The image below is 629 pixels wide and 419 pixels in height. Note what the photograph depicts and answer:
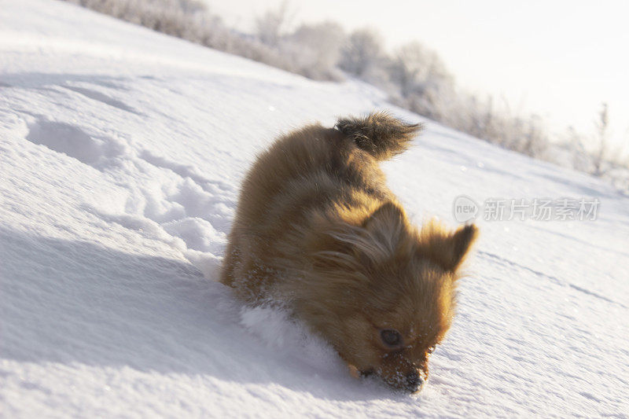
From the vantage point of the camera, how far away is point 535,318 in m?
2.66

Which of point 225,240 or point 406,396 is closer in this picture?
point 406,396

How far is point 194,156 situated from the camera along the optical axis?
3.40 meters

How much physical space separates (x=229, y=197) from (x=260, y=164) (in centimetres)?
72

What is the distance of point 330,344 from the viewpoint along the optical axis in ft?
5.87

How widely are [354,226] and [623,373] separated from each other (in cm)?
161

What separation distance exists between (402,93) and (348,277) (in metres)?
26.7

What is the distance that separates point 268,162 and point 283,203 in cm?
38

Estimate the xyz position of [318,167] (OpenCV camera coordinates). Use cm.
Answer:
(2, -19, 216)

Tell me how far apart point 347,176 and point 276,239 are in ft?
1.50

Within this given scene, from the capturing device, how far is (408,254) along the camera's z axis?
1792mm

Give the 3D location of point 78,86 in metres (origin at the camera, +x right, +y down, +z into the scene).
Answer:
(-1.75, -0.91, 3.63)

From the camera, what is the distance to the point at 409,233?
6.00 feet

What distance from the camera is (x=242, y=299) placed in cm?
193

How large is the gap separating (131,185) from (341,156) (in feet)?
3.72

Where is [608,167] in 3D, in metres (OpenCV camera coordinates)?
(6.63, -0.96, 11.09)

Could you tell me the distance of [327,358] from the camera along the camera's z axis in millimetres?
1743

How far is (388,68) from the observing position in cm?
3431

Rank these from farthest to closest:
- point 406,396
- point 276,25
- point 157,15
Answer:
point 276,25 > point 157,15 > point 406,396

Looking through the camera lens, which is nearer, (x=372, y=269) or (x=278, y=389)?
(x=278, y=389)

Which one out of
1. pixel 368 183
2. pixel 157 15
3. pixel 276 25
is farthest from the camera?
pixel 276 25

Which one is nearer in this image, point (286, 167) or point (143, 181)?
point (286, 167)

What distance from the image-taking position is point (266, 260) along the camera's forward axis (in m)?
1.94
